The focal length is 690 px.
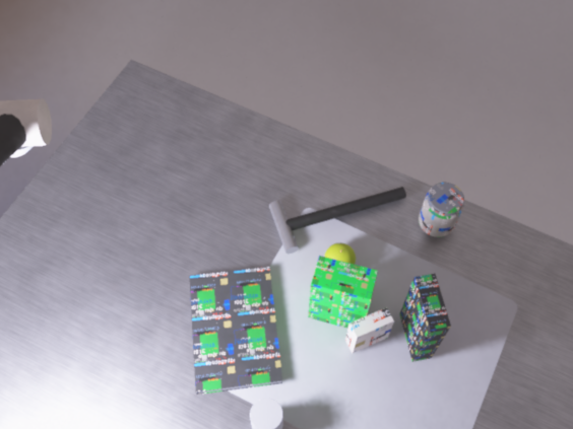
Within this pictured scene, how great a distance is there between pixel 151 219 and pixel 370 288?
49.4 centimetres

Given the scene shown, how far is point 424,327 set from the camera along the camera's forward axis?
3.735 ft

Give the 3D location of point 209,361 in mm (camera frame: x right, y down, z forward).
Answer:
(-136, 263, 1245)

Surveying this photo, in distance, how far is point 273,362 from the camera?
1.244m

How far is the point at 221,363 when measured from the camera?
124.3cm

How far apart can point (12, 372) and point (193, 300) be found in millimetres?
337

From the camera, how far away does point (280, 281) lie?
1340 millimetres

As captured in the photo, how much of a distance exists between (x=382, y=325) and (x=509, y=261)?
0.335 meters

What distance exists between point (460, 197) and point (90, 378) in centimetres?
75.8

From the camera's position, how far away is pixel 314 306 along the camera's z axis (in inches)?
49.02

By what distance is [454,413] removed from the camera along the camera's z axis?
3.994 ft

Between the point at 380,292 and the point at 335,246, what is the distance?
0.125 m

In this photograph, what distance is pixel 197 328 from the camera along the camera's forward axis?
1.275m

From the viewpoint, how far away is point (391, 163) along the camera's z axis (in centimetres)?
233.9

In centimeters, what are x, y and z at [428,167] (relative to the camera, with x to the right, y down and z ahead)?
(48.3, -15.9, 233.1)

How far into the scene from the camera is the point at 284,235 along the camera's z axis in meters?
1.360

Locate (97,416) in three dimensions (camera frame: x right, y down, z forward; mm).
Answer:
(-327, 350, 1220)

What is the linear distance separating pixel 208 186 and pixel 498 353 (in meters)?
0.663
